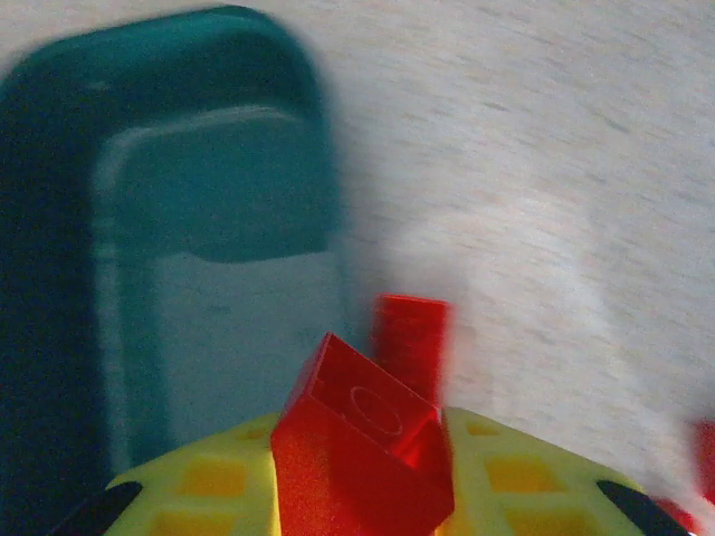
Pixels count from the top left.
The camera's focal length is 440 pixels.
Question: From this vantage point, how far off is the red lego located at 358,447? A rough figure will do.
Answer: About 7 centimetres.

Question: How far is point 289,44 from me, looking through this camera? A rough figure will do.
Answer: About 17 centimetres.

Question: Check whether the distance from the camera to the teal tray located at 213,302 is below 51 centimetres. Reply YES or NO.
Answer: YES.

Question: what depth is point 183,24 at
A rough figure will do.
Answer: About 18 centimetres.

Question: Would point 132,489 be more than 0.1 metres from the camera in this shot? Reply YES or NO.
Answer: NO.

